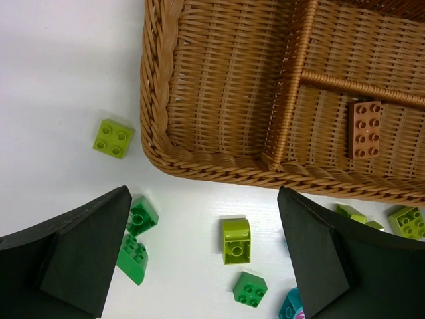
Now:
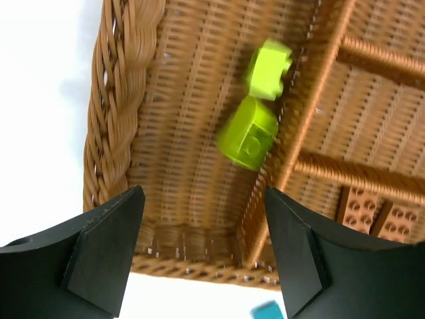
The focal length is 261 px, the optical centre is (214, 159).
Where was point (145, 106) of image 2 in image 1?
[178, 49]
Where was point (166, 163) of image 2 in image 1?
[197, 99]
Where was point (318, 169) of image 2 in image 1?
[322, 76]
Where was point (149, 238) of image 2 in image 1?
[189, 156]
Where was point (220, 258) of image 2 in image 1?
[250, 167]
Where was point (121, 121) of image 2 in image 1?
[165, 50]
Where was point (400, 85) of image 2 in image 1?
[386, 16]
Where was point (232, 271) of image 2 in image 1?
[262, 173]
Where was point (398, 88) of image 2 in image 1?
[384, 19]
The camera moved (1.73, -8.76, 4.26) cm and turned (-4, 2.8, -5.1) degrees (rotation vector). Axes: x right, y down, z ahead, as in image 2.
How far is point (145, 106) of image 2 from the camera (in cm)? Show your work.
Match in image 1: (178, 49)
Lens distortion: small
Without the rotation = (178, 49) rotated by (4, -2.8, 5.1) degrees = (175, 22)
Parallax in y = 22 − 106 = -84 px
Pixels from centre = 22 − 159 = -137 px
Depth = (focal length × move down − pixels from centre × move ahead) ÷ parallax = (261 × (-8.76) − (-137) × 4.26) ÷ (-84) = (-2286.36 − (-583.62)) ÷ (-84) = -1702.74 ÷ (-84) = 20.3 cm
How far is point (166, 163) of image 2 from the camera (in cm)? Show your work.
Match in image 1: (197, 99)
Lens distortion: small
Without the rotation = (197, 99) rotated by (4, -2.8, 5.1) degrees = (190, 77)
Parallax in y = 77 − 163 = -86 px
Pixels from centre = 77 − 159 = -82 px
Depth = (focal length × move down − pixels from centre × move ahead) ÷ parallax = (261 × (-8.76) − (-82) × 4.26) ÷ (-86) = (-2286.36 − (-349.32)) ÷ (-86) = -1937.04 ÷ (-86) = 22.5 cm
